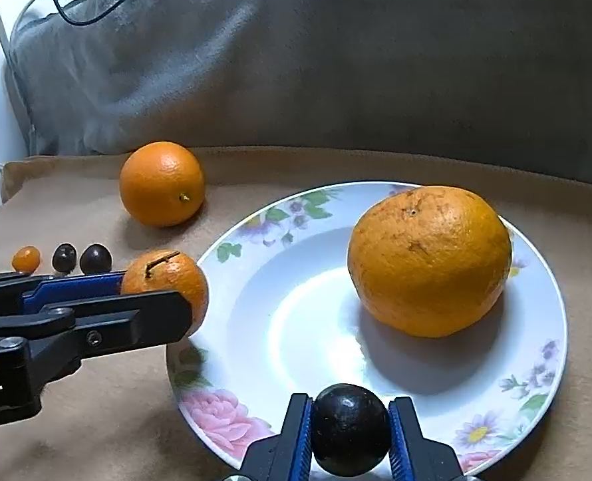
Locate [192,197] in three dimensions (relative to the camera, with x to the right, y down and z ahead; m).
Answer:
(-0.074, -0.032, 0.289)

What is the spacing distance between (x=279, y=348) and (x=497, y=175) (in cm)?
18.5

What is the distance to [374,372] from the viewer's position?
0.576 feet

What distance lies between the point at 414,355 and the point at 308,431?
0.091m

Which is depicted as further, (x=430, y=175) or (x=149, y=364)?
(x=430, y=175)

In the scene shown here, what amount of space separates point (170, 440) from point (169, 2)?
308mm

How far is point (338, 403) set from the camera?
0.106 metres

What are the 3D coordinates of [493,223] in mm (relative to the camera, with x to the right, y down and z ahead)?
(80, -9, 155)

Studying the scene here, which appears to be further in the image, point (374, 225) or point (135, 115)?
point (135, 115)

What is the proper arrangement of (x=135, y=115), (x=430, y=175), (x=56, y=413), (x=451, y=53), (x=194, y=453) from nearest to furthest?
(x=194, y=453) < (x=56, y=413) < (x=451, y=53) < (x=430, y=175) < (x=135, y=115)

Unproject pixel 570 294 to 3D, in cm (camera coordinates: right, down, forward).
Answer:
(14.5, 2.4, 18.1)

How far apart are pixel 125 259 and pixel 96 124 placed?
0.663 ft

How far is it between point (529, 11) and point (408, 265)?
17.6cm

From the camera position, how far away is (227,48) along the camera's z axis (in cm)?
27.3

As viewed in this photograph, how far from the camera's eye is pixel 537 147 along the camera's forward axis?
0.775 feet

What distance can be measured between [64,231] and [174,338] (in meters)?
0.280

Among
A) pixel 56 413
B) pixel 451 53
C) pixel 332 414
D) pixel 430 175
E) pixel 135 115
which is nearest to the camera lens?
pixel 332 414

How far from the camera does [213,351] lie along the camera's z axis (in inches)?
7.15

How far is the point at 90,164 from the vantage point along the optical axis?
0.426 meters

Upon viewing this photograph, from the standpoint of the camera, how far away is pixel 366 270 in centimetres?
16.7

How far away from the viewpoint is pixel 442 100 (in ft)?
0.811

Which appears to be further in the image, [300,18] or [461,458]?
[300,18]

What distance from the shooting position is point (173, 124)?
33.9 centimetres
